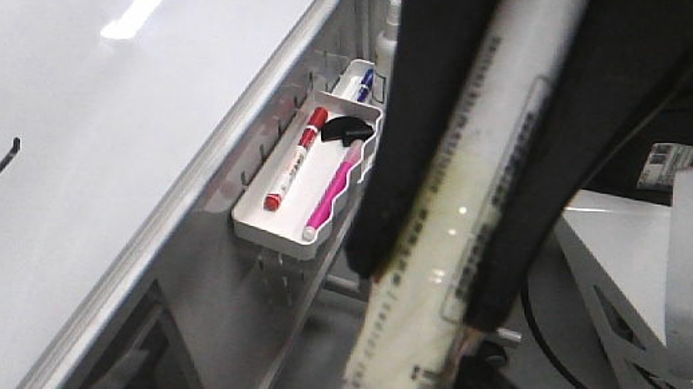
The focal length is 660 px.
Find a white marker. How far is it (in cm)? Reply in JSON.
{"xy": [408, 336], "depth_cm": 9.9}
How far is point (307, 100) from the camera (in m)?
0.71
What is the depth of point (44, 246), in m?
0.36
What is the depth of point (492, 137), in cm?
10.2
